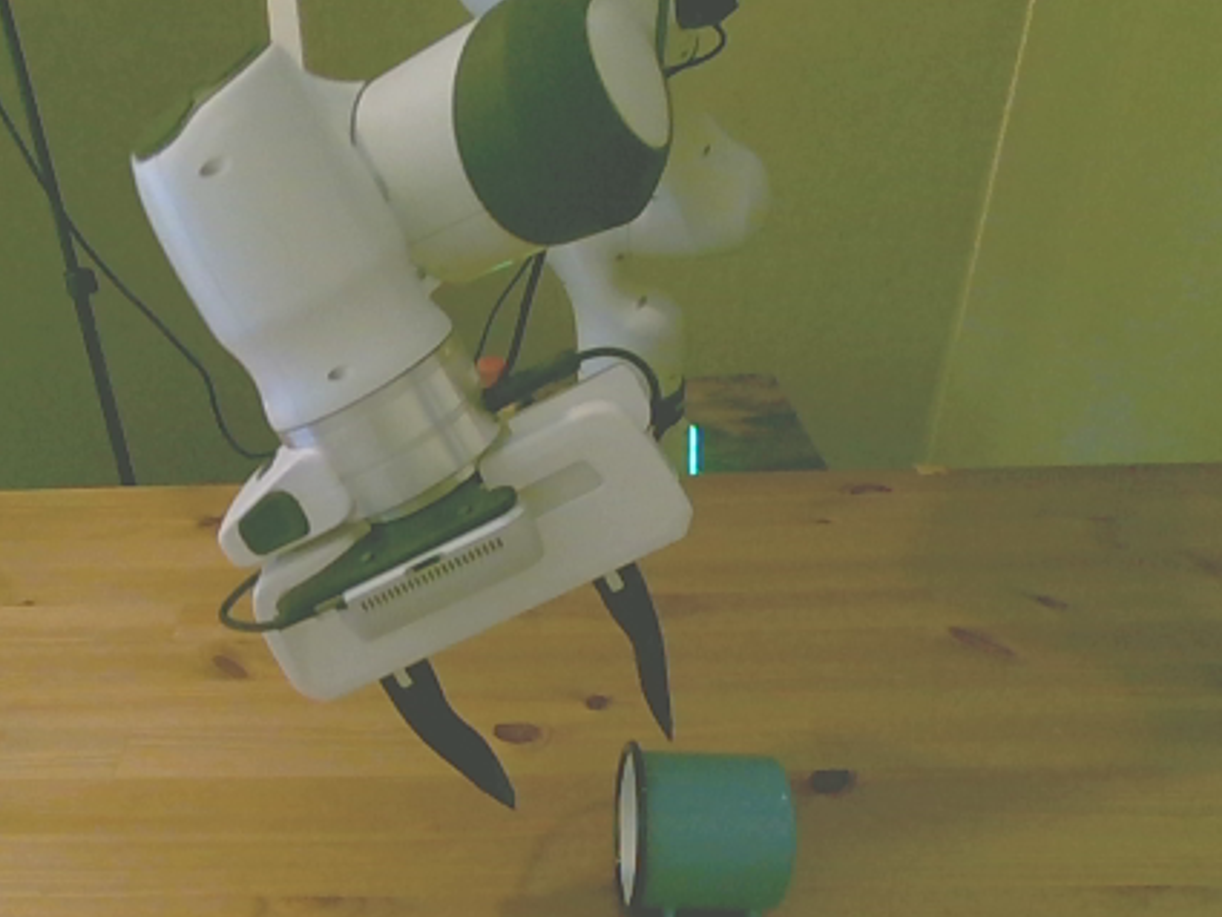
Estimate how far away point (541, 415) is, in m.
0.472
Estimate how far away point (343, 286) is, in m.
0.423
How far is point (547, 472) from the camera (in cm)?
47.6
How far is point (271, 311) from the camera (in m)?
0.422
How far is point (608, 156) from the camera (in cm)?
42.4
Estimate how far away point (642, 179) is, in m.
0.441
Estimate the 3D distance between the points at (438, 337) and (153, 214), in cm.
11.8
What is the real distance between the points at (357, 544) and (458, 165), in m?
0.161
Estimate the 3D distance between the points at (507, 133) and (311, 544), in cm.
18.4
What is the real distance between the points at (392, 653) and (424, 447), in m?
0.112
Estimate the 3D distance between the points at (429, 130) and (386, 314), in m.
0.076
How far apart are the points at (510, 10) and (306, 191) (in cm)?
10.5
